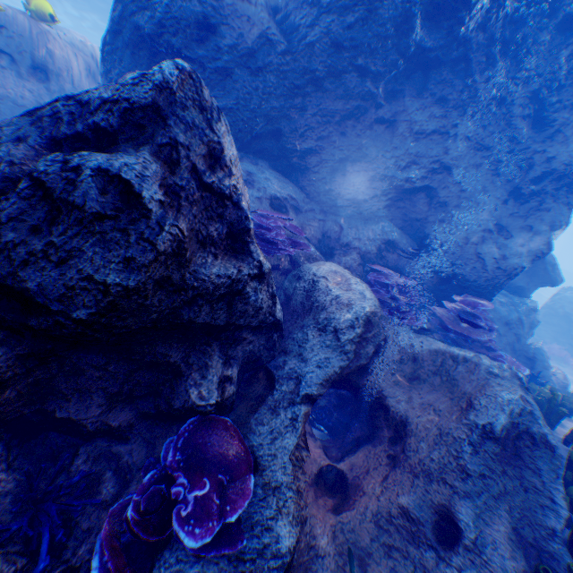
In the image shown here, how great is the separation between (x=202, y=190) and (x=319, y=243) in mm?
4794

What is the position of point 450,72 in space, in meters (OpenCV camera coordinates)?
(3.70, -4.81, 6.45)

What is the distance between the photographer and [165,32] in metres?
5.62

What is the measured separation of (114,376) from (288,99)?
6425 millimetres

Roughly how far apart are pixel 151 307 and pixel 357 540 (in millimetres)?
3606

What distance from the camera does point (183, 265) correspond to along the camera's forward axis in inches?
90.6

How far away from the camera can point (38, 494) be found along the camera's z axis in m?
2.39

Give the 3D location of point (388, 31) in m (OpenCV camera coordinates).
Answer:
(2.08, -5.22, 5.87)

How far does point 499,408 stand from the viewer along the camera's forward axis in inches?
146

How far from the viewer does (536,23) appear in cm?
630

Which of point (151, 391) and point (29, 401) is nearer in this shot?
point (29, 401)

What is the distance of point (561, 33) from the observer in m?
6.48

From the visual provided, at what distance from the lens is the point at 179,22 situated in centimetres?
554

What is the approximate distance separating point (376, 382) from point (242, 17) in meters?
7.48

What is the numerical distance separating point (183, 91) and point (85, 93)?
92 cm

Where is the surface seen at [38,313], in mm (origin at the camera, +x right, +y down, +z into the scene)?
(-1631, 179, 1881)

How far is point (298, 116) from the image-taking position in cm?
661

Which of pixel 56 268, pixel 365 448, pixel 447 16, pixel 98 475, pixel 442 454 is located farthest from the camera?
pixel 447 16

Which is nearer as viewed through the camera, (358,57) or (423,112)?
(358,57)

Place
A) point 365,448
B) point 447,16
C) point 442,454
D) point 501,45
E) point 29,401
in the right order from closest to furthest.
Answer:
point 29,401 < point 442,454 < point 365,448 < point 447,16 < point 501,45

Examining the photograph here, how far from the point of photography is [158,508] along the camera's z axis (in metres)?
2.37

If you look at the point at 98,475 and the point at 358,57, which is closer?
the point at 98,475

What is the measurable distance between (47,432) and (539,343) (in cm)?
1196
